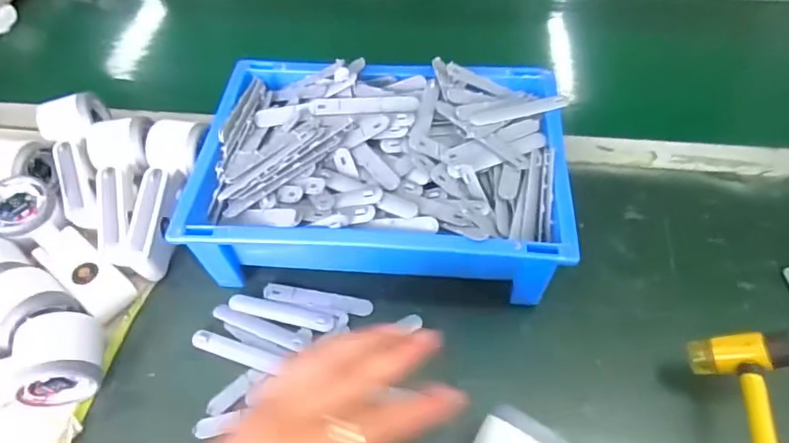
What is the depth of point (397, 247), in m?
0.412
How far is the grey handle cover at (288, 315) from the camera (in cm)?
43.2
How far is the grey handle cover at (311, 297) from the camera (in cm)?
44.2
